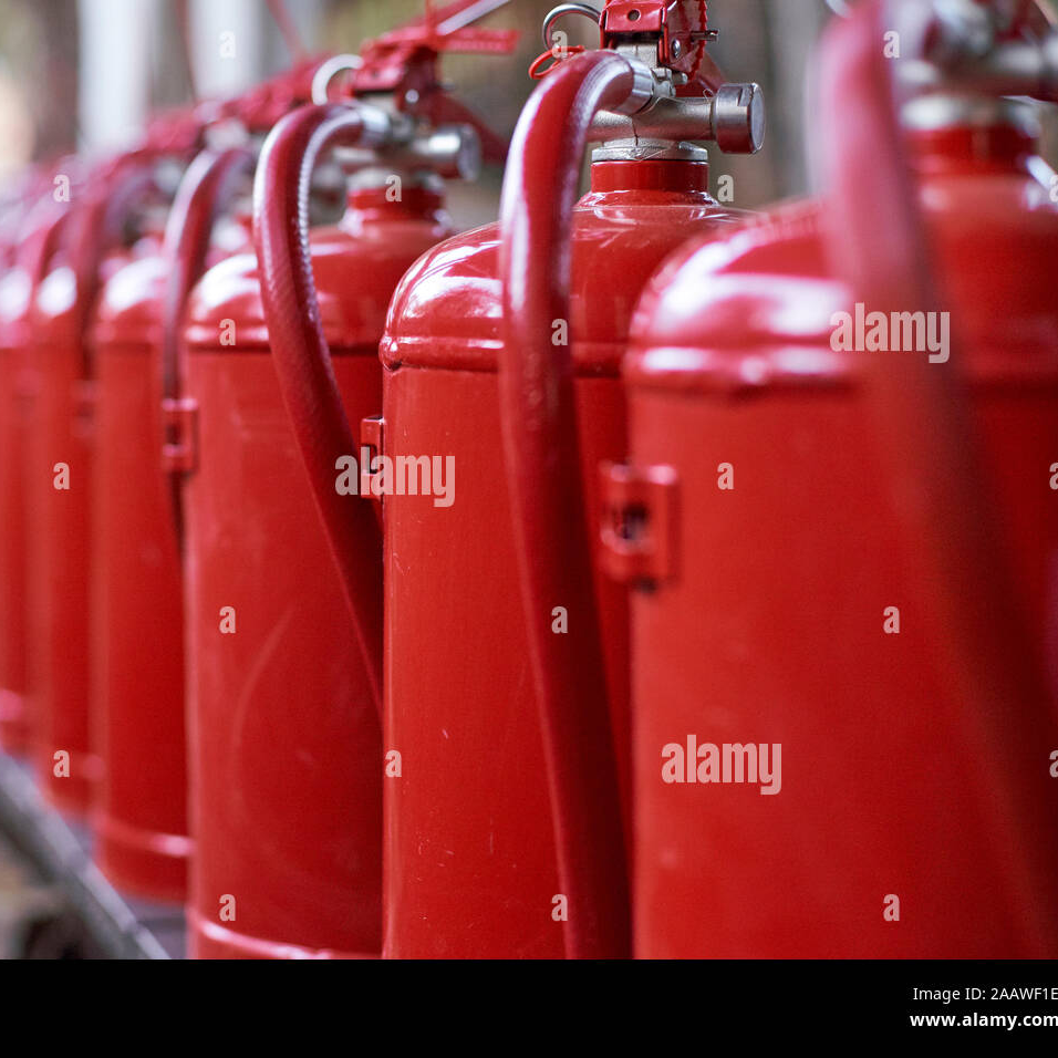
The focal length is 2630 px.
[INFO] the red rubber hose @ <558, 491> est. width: 3cm
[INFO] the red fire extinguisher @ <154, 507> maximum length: 54cm
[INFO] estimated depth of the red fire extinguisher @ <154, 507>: 182cm
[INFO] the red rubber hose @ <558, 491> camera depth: 113cm
